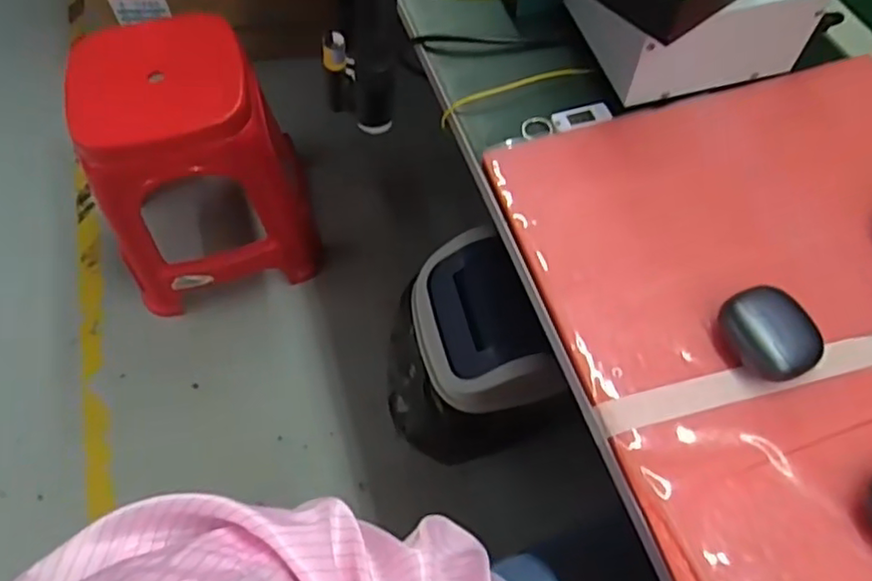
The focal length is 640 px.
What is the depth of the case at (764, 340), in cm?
38.6
